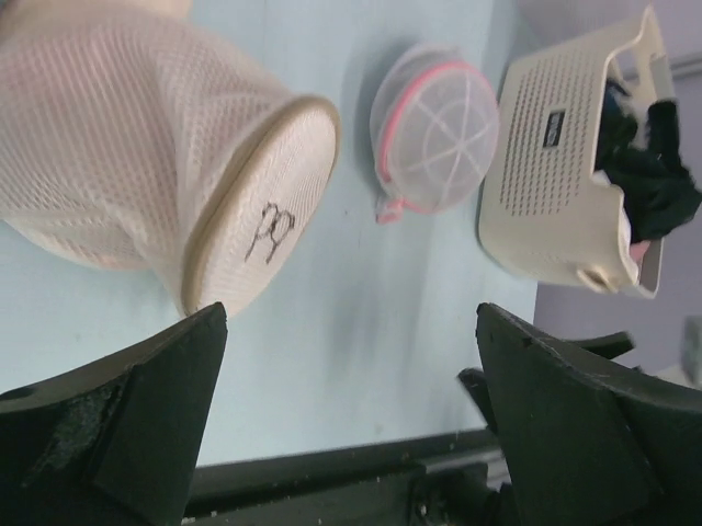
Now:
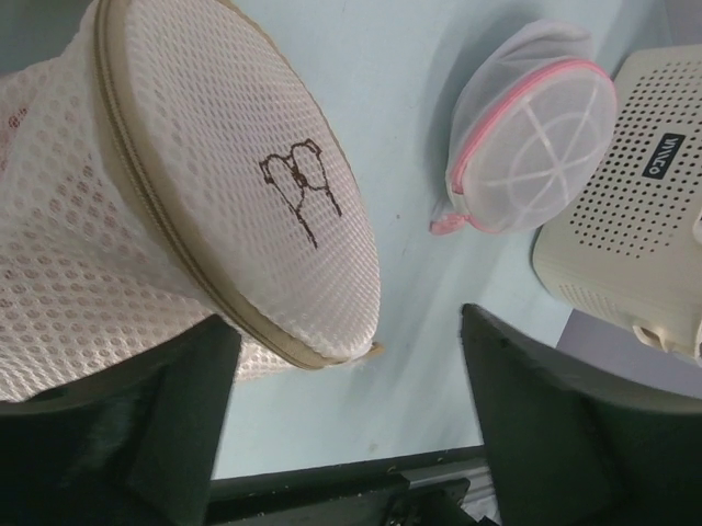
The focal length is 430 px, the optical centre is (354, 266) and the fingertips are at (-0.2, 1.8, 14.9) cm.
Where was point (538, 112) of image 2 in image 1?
[428, 105]
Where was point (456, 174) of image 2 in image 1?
[382, 166]
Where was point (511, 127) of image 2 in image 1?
[412, 120]
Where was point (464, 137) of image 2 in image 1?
[380, 136]
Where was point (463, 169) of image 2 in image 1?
[385, 160]
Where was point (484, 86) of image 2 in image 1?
[386, 96]
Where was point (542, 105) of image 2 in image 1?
[430, 99]
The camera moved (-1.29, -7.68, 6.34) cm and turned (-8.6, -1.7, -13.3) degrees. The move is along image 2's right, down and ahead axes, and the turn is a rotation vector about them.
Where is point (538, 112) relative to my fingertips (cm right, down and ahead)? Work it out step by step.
In image 1: (428, 105)
Lens distortion: small
Corrected for the turn = (428, 105) rotated by (8.6, 1.7, 13.3) degrees = (492, 51)
Shift in y = 51 - 112 = -61 px
Pixels from centre = 51 - 266 = -215 px
Depth = (focal length * move down - pixels from centre * move ahead) / shift = (430 * (-7.68) - (-215) * 6.34) / (-61) = (-3302.4 - (-1363.1)) / (-61) = -1939.3 / (-61) = 31.8 cm
Right of the camera = (x - centre x) * depth / focal length = (538 - 354) * 31.8 / 430 = 13.6 cm
Down from the camera = (y - centre y) * depth / focal length = (112 - 266) * 31.8 / 430 = -11.4 cm
Offset = (right, down, depth) - fingertips = (13.6, -11.4, 31.8) - (-0.2, 1.8, 14.9) = (13.8, -13.2, 16.9) cm
Would the fingertips close on that exact spot? no
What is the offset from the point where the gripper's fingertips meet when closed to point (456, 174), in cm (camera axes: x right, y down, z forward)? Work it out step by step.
In image 1: (382, 166)
Lens distortion: small
Corrected for the turn = (382, 166) rotated by (8.6, 1.7, 13.3) degrees = (427, 106)
Shift in y = 106 - 174 = -68 px
Pixels from centre = 106 - 266 = -160 px
Depth = (focal length * move down - pixels from centre * move ahead) / shift = (430 * (-7.68) - (-160) * 6.34) / (-68) = (-3302.4 - (-1014.4)) / (-68) = -2288 / (-68) = 33.6 cm
Right of the camera = (x - centre x) * depth / focal length = (456 - 354) * 33.6 / 430 = 8.0 cm
Down from the camera = (y - centre y) * depth / focal length = (174 - 266) * 33.6 / 430 = -7.2 cm
Offset = (right, down, depth) - fingertips = (8.0, -7.2, 33.6) - (-0.2, 1.8, 14.9) = (8.2, -9.0, 18.7) cm
Would the fingertips close on that exact spot? no
